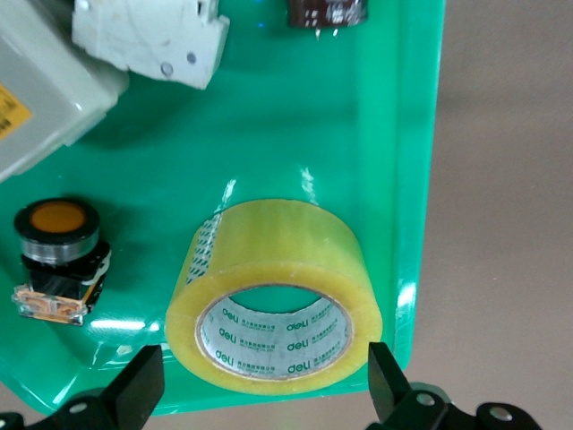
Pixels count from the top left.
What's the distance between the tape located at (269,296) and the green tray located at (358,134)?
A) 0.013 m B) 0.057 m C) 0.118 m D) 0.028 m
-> C
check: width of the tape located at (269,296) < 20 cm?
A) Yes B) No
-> A
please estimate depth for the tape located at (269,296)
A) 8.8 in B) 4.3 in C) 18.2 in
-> A
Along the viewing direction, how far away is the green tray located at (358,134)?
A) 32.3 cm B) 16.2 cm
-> B
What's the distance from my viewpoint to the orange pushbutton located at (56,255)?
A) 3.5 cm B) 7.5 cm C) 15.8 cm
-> C
